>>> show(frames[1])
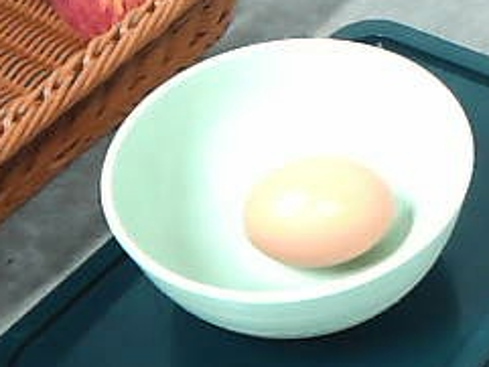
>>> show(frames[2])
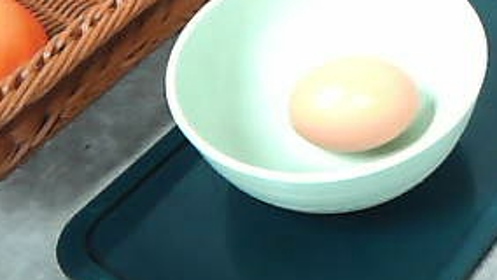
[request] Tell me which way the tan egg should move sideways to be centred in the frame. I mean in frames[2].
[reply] Left
